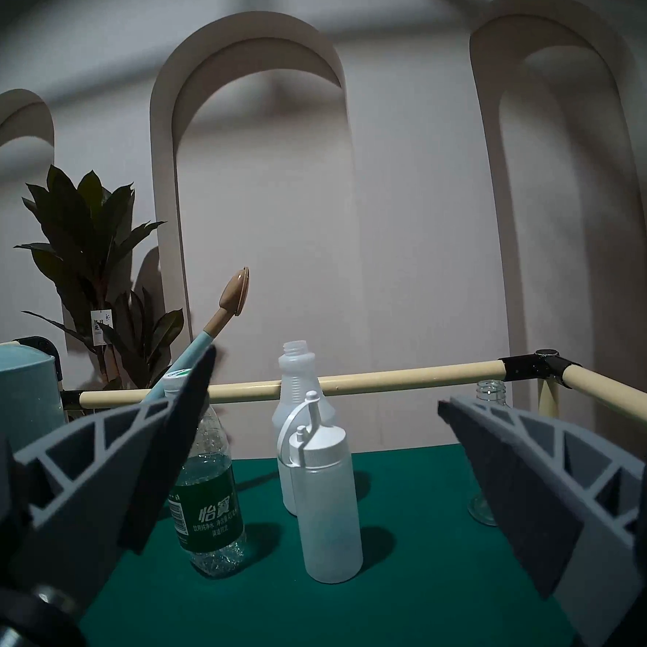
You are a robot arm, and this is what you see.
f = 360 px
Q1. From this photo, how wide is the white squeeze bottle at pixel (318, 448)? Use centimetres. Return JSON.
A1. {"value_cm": 4.9}

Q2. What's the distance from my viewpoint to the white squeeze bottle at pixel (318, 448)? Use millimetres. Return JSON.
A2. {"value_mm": 270}

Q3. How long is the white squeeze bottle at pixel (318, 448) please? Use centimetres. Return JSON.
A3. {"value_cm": 15.4}

